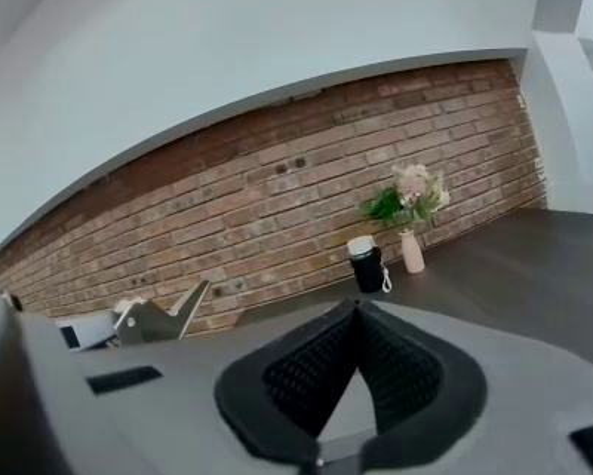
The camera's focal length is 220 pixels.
The distance from the camera to the spot at 544,330 is 215 mm.
The distance from the camera to the spot at 423,180 is 505 mm.
The distance from the camera to the spot at 229,45 is 575 mm.
The distance from the camera to the spot at 420,106 is 638 mm.
The distance from the camera to the spot at 535,282 is 301 mm.
The distance from the camera to the spot at 512,156 is 605 mm.
The camera's distance to the spot at 242,60 comes out to 579 mm.
The actual distance between the spot at 420,106 and the spot at 229,45 is close to 711 mm.
